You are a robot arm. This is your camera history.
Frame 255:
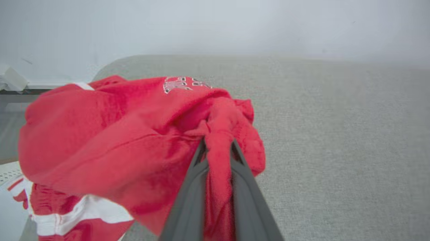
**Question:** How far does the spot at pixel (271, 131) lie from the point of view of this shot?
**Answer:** 22.4 centimeters

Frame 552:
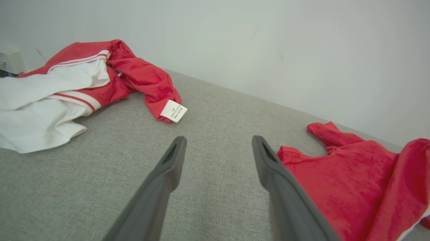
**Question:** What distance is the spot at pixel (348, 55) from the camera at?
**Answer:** 50.1 centimeters

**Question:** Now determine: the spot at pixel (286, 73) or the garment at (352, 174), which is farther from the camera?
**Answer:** The spot at pixel (286, 73)

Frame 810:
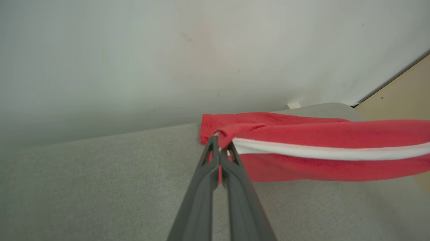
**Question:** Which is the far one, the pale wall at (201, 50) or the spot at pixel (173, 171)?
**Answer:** The pale wall at (201, 50)

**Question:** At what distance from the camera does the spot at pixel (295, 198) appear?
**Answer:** 28.6 centimeters

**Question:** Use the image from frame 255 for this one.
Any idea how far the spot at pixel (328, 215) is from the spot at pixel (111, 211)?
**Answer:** 21.7 centimeters

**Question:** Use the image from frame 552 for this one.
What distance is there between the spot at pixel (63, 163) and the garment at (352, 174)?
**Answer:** 32.4 centimeters

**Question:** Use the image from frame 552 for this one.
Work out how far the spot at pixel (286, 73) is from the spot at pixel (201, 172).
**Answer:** 50.3 centimeters

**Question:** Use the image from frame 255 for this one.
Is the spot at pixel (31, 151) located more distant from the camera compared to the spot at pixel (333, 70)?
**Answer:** No

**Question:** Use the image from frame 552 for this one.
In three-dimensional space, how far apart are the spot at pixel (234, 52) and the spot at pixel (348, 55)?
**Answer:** 35.7 centimeters

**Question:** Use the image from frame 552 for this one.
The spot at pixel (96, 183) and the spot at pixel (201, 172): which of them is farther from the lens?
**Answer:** The spot at pixel (201, 172)

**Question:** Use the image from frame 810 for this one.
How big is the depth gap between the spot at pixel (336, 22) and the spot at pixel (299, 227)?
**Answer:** 12.1 centimeters

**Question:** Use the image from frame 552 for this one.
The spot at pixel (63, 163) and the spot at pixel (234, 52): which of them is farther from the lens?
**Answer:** The spot at pixel (234, 52)

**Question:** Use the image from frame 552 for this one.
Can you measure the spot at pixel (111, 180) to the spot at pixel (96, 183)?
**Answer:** 1.2 centimeters

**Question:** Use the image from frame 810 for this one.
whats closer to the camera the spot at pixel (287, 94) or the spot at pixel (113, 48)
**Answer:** The spot at pixel (113, 48)

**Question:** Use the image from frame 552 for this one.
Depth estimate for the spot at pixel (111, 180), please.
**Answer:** 14.9 centimeters

